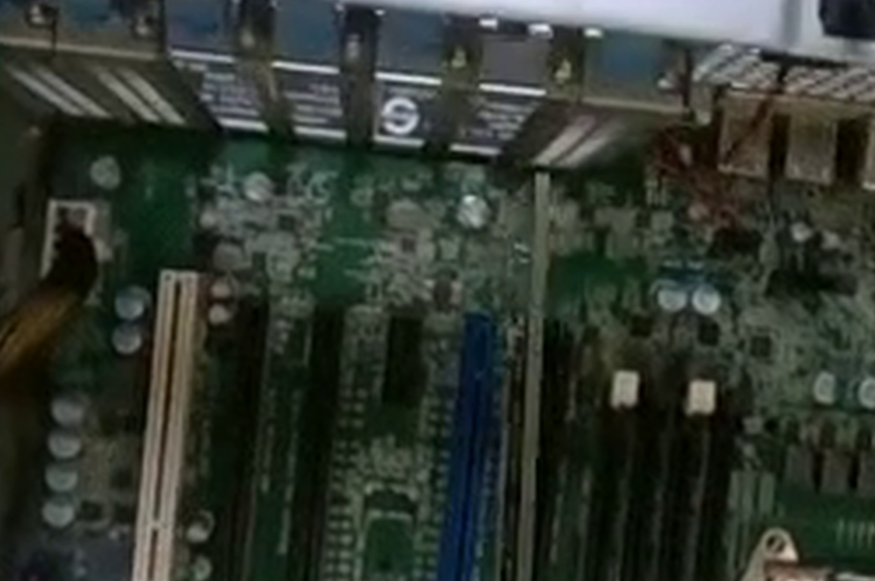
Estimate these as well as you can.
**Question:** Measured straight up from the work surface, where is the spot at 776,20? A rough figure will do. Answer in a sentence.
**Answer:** It's 16 cm up.

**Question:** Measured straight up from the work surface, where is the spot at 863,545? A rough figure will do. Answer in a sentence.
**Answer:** Its height is 0 cm.

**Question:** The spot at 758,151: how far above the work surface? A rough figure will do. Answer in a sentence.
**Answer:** It's 3 cm up.

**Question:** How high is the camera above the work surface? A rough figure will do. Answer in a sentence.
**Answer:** It's 38 cm up.

